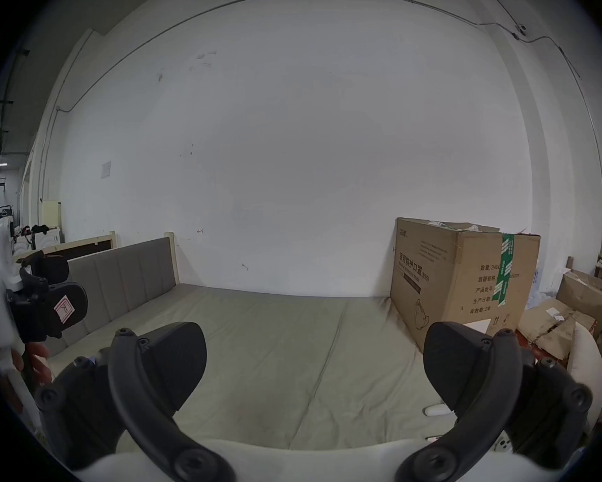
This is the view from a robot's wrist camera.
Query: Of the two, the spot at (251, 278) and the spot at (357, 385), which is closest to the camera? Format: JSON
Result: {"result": "spot at (357, 385)"}
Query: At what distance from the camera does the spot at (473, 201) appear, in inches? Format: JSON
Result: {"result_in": 37.6}
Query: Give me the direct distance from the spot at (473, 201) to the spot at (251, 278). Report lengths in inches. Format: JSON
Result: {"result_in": 62.2}
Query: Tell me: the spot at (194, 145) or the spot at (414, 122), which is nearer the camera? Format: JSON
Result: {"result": "spot at (414, 122)"}
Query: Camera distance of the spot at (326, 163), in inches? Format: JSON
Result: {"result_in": 42.0}
